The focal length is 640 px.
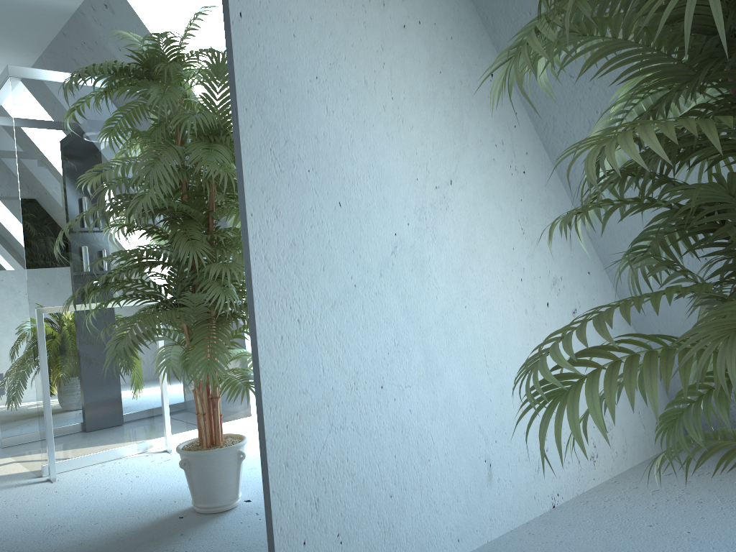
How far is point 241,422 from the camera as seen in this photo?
1513 millimetres

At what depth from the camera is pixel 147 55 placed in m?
1.42

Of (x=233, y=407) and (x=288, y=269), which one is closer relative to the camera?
(x=233, y=407)

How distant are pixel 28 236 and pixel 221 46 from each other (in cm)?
64

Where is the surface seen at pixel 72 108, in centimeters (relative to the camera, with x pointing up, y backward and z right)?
(34, -131, -61)

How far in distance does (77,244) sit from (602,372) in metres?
2.01

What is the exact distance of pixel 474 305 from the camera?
2.06 m

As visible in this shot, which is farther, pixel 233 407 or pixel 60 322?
pixel 233 407

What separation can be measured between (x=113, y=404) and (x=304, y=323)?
0.50 meters

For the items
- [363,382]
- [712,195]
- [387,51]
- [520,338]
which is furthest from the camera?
[520,338]

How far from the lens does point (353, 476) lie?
1.70 metres

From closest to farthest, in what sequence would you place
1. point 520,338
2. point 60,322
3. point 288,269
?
point 60,322 → point 288,269 → point 520,338

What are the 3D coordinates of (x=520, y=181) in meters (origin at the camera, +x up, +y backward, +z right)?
(0.33, -2.25, 0.54)

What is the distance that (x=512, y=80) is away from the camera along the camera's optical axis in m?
1.32

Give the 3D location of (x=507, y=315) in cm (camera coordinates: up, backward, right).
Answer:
(-13, -216, 47)

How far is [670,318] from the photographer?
8.39 ft

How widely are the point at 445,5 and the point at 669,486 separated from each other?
190 centimetres

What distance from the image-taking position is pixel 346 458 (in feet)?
5.54

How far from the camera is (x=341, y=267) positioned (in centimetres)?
171

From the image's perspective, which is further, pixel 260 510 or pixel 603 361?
pixel 603 361

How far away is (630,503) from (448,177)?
4.35ft

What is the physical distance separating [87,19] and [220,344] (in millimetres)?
755

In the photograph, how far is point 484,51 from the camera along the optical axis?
216 centimetres
